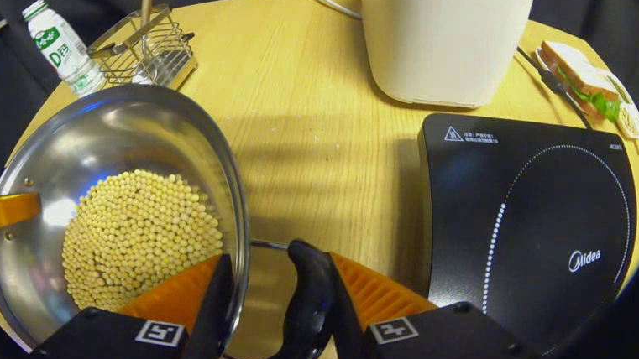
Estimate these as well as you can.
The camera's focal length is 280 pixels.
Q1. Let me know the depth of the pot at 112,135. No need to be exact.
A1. I'd estimate 17 centimeters.

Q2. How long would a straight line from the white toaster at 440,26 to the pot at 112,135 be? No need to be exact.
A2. That's roughly 27 centimeters.

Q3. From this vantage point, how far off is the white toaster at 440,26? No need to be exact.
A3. I'd estimate 15 centimeters.

